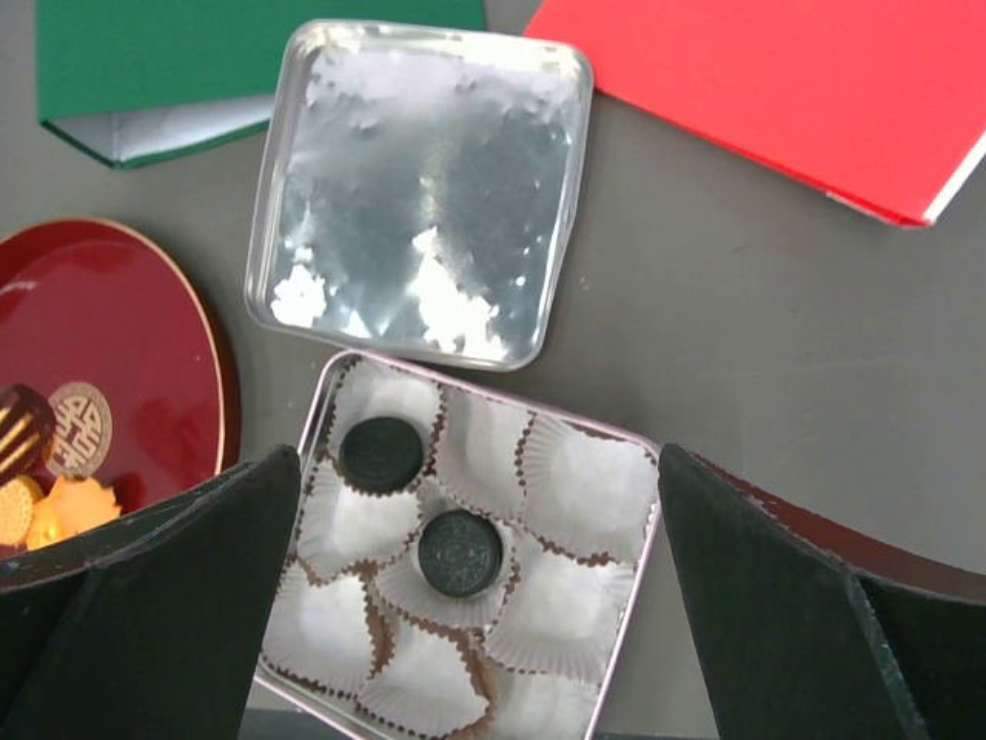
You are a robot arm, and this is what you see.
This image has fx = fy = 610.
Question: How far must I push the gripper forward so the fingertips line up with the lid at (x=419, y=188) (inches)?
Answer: 9.0 inches.

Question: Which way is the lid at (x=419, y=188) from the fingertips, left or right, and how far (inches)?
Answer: Left: 1.5 inches.

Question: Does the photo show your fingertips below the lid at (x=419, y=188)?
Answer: Yes.

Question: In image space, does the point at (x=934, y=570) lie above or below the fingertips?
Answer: Below.

